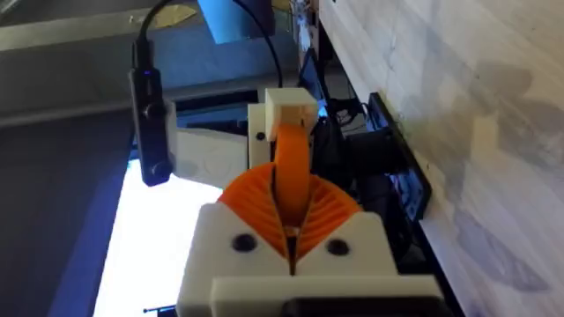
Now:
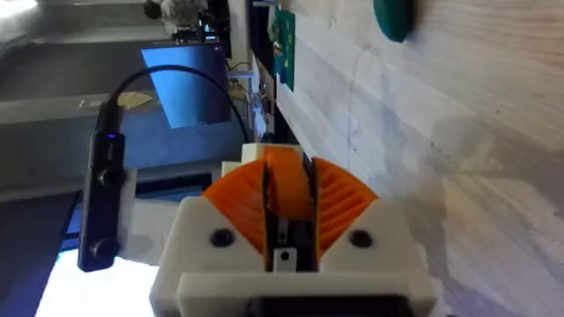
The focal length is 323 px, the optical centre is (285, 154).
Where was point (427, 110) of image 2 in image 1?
[465, 26]
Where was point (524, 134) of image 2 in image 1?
[559, 56]
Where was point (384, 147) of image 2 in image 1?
[420, 66]
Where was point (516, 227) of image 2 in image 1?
[534, 153]
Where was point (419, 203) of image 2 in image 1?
[447, 125]
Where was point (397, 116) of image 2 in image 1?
[434, 32]
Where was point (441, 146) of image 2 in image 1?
[474, 67]
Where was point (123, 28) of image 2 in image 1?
out of view
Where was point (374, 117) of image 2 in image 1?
[412, 32]
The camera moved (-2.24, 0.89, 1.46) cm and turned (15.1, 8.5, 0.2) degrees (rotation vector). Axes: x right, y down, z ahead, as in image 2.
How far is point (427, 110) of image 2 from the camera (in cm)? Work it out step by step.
Match in image 1: (465, 26)
Lens distortion: small
With the camera's turn undone = (465, 26) rotated by (-15.1, -8.5, -0.2) degrees = (397, 122)
Parallax in x = 397 − 427 = -30 px
Pixels from centre = 397 − 285 = 112 px
Depth = (focal length × move right − pixels from centre × move ahead) ÷ parallax = (323 × (-2.24) − 112 × 1.46) ÷ (-30) = (-723.52 − 163.52) ÷ (-30) = -887.04 ÷ (-30) = 29.6 cm
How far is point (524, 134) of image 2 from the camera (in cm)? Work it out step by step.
Match in image 1: (559, 56)
Lens distortion: small
With the camera's turn undone = (559, 56) rotated by (-15.1, -8.5, -0.2) degrees = (477, 149)
Parallax in x = 477 − 524 = -47 px
Pixels from centre = 477 − 285 = 192 px
Depth = (focal length × move right − pixels from centre × move ahead) ÷ parallax = (323 × (-2.24) − 192 × 1.46) ÷ (-47) = (-723.52 − 280.32) ÷ (-47) = -1003.84 ÷ (-47) = 21.4 cm
